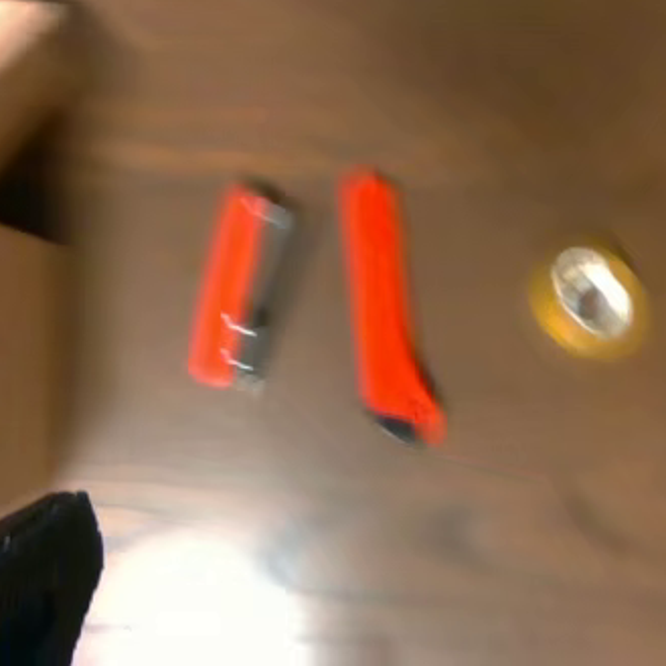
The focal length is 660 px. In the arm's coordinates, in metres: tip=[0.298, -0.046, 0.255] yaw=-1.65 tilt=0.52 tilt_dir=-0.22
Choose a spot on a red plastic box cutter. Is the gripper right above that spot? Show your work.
Red plastic box cutter: pixel (233, 318)
Going straight down, the gripper lands at: (372, 406)
Error right in the picture: about -0.076 m
Error up in the picture: about 0.047 m
Picture right, in the arm's axes = (cos(yaw), sin(yaw)) = (cos(-1.65), sin(-1.65)) = (-0.079, -0.997)
Picture up, in the arm's axes = (-sin(yaw), cos(yaw)) = (0.997, -0.079)
Move = error right * picture right + error up * picture up = -0.076 * (-0.079, -0.997) + 0.047 * (0.997, -0.079) = (0.053, 0.072) m
Goal = tip + move = (0.298, -0.046) + (0.053, 0.072) = (0.351, 0.026) m
Length of the move = sqrt(0.053^2 + 0.072^2) = 0.089 m
Lined up (within 0.02 m)? 0.089 >= 0.02, so no
